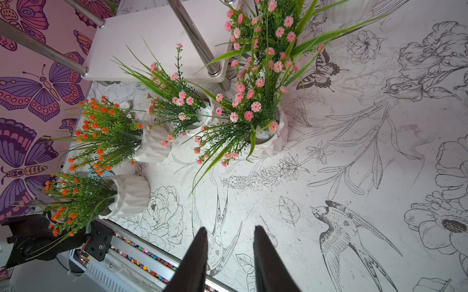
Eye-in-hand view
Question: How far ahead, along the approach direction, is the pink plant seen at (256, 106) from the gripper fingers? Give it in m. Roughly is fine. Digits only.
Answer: 0.12

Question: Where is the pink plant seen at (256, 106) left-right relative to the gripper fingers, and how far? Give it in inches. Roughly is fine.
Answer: right: 1

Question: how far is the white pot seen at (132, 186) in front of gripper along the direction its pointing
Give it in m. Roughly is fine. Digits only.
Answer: 0.23

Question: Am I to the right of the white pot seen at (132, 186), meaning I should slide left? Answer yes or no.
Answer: yes

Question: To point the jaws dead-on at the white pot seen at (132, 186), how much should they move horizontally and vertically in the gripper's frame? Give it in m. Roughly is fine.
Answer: left: 0.23, then down: 0.16

